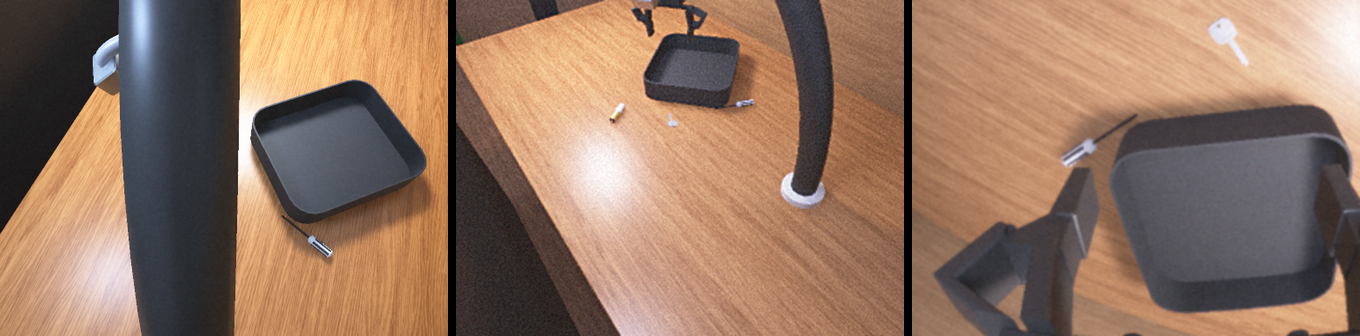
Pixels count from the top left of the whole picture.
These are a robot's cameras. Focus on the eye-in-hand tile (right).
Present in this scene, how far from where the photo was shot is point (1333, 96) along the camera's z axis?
0.370 meters

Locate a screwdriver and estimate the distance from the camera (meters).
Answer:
(1089, 146), 0.439 meters

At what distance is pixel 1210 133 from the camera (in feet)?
1.228

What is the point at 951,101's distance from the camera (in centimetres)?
45.3

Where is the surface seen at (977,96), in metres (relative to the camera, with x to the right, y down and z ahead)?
(-0.193, -0.081, 0.442)

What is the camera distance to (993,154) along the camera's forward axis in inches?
19.38

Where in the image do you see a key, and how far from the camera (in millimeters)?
[1226, 36], 350 millimeters

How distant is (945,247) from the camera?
1.998 feet

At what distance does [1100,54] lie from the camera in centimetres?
38.6

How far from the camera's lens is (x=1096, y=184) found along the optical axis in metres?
0.494

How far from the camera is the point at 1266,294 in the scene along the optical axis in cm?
52.8

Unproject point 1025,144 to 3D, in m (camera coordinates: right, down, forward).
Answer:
(-0.137, -0.027, 0.473)

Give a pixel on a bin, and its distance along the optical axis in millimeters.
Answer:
[1228, 207], 479 millimeters
